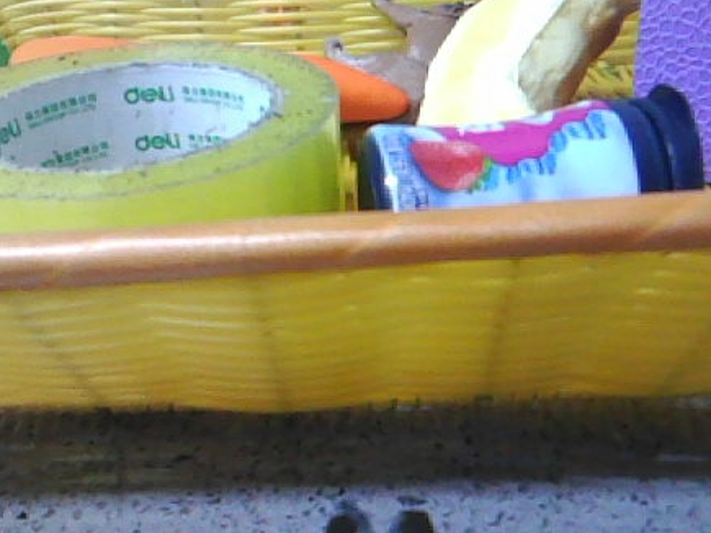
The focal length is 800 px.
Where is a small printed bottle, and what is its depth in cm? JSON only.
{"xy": [597, 147], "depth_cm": 19.5}
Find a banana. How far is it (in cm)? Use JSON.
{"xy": [514, 59], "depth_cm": 26.2}
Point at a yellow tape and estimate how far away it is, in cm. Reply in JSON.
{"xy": [169, 133], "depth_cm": 25.4}
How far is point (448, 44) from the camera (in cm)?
29.1
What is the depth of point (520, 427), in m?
0.19
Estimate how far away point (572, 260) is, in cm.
13.1
